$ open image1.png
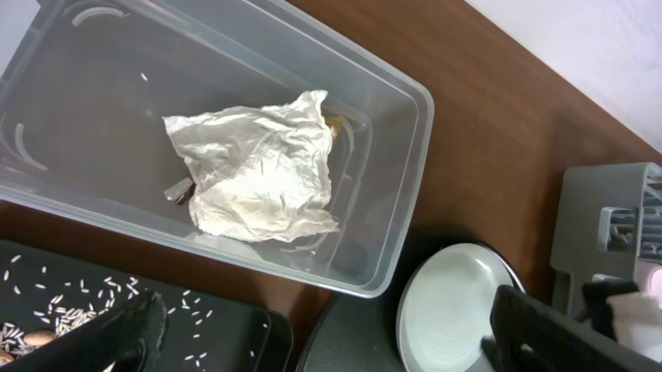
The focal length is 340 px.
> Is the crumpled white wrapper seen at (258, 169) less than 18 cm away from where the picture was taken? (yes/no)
No
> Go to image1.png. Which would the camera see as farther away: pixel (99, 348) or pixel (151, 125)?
Pixel (151, 125)
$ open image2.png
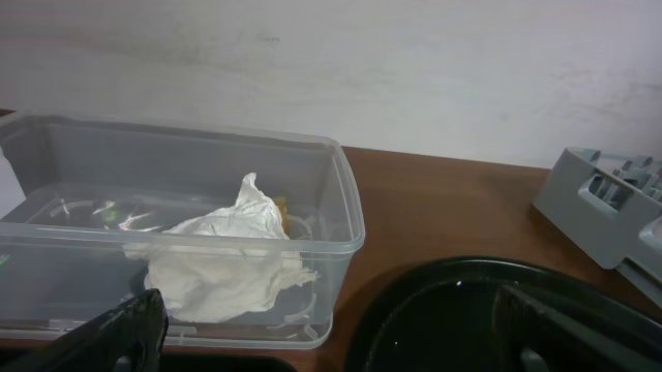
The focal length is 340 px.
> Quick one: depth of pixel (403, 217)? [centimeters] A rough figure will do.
About 46 cm
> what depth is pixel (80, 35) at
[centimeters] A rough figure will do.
About 50 cm
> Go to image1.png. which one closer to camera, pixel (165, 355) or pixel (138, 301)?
Pixel (138, 301)
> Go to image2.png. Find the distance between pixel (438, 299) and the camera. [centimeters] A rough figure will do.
About 33 cm
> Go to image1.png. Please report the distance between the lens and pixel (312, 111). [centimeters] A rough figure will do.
About 31 cm
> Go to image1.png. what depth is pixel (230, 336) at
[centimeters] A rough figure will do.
About 31 cm
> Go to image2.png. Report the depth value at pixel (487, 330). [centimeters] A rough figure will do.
About 31 cm
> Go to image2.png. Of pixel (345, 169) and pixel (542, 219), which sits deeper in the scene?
Pixel (542, 219)
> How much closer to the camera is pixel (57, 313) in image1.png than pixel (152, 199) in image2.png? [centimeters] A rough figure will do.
13 cm
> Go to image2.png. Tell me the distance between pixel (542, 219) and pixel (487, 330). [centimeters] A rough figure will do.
About 28 cm
